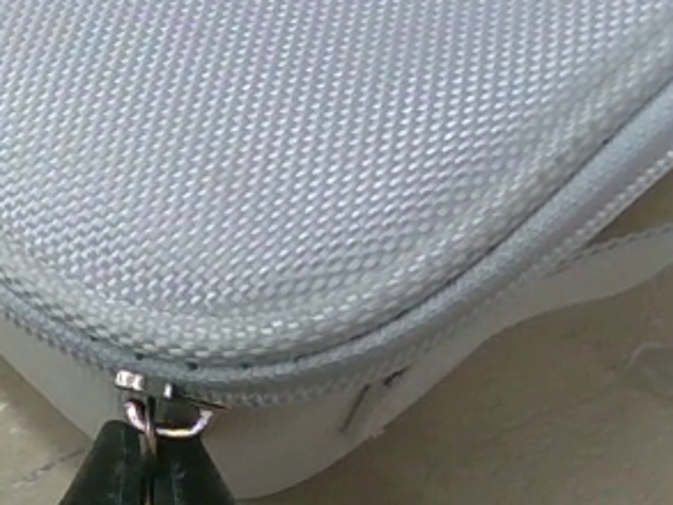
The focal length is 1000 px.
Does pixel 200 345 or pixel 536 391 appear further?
pixel 536 391

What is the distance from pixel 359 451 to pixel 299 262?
93 mm

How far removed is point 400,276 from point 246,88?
30mm

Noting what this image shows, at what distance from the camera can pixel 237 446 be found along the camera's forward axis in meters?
0.180

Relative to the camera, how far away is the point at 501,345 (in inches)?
8.41

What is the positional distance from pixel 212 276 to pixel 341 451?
0.297ft

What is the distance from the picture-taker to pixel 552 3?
133mm

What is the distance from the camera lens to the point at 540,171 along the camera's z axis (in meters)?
0.124

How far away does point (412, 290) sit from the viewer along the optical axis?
0.391ft

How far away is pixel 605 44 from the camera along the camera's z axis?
13.1 centimetres

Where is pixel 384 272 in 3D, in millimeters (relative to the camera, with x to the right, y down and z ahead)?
(5, 2, 119)

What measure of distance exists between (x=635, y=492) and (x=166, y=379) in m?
0.122

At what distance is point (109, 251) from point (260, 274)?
0.018 metres

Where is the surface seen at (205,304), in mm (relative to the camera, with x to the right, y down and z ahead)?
(-15, 6, 115)

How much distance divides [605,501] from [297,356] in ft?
0.359

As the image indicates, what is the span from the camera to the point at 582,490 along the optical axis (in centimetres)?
20.3

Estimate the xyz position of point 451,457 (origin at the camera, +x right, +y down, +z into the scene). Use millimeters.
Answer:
(22, 41, 203)

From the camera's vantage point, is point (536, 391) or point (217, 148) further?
point (536, 391)

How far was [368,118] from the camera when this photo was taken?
0.125 meters

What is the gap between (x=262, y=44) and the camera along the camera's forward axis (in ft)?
0.421
